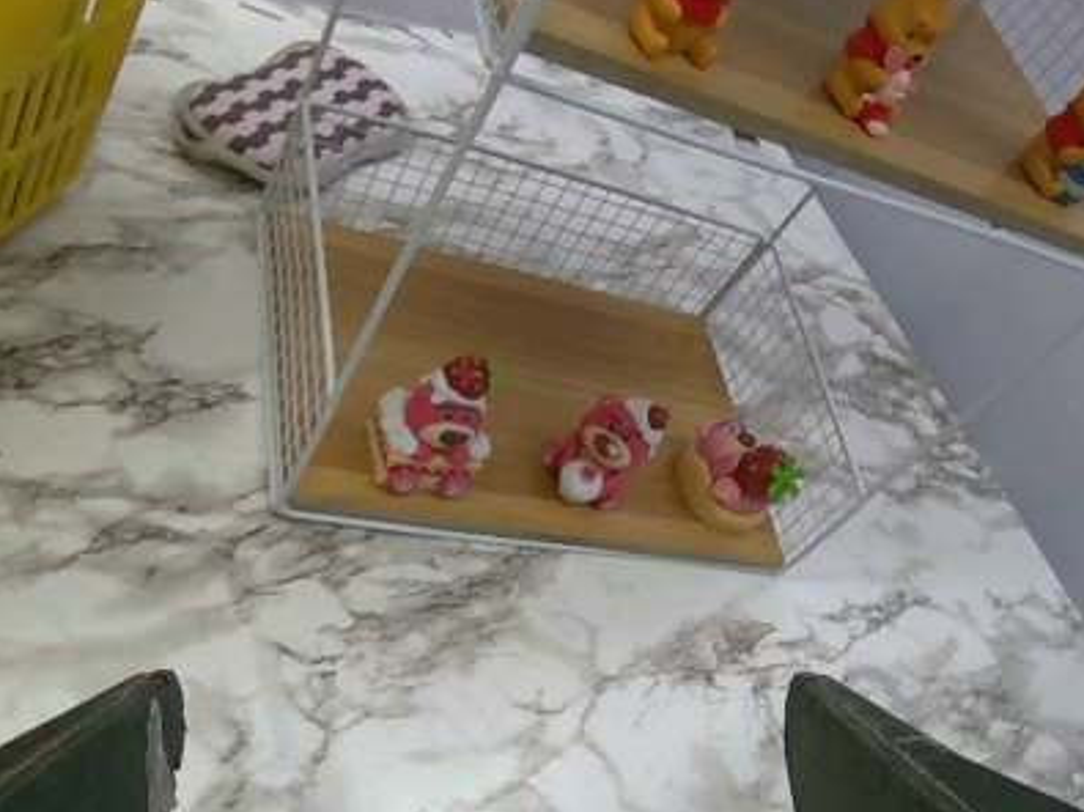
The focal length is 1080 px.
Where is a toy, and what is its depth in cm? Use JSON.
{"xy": [618, 432], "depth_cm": 53.6}
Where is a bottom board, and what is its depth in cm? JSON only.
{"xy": [563, 347], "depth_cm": 63.0}
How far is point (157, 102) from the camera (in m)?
0.599
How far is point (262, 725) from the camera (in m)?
0.438
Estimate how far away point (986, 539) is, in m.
0.755
